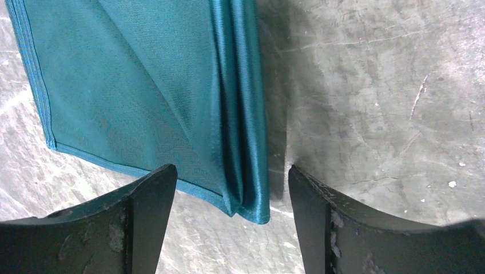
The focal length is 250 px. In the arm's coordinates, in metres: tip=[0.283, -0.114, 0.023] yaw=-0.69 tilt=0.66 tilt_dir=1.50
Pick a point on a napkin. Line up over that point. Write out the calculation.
Napkin: pixel (143, 97)
Spot straight below the gripper: (234, 164)
Offset right in the picture ≈ -0.079 m
Offset up in the picture ≈ 0.033 m
Picture right, in the arm's axes = (cos(yaw), sin(yaw)) = (cos(-0.69), sin(-0.69)) = (0.771, -0.637)
Picture up, in the arm's axes = (-sin(yaw), cos(yaw)) = (0.637, 0.771)
Move = offset right * picture right + offset up * picture up = -0.079 * (0.771, -0.637) + 0.033 * (0.637, 0.771) = (-0.040, 0.076) m
Goal = tip + move = (0.283, -0.114) + (-0.040, 0.076) = (0.243, -0.038) m
Distance to move = sqrt((-0.040)^2 + 0.076^2) = 0.086 m
Lined up already (within 0.02 m)? 0.086 >= 0.02, so no
